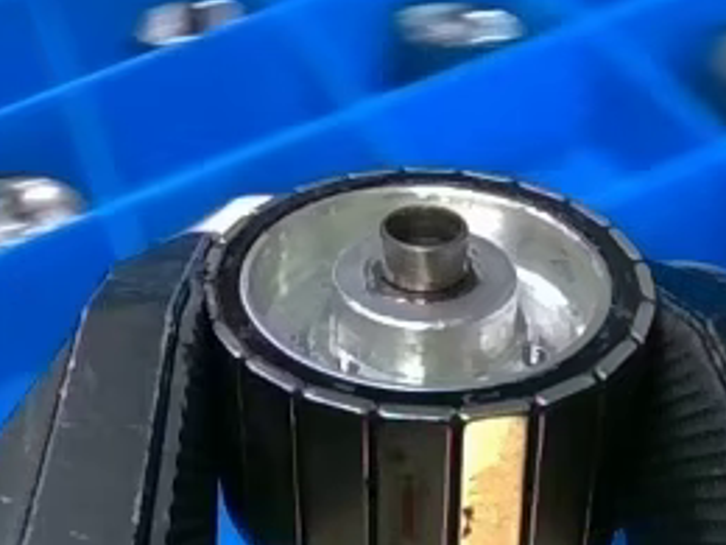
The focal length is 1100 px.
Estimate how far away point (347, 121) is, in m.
0.23
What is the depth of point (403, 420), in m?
0.07
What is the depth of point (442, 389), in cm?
7.6
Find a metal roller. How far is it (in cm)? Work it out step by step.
Pixel: (434, 336)
Opposite edges: (224, 395), (626, 395)
Span in pixels = 626 - 224 = 402 px
Physical span ≈ 2.9 cm
Distance from the camera = focal length × physical span / span in pixels = 1100 × 2.9 / 402 = 7.9 cm
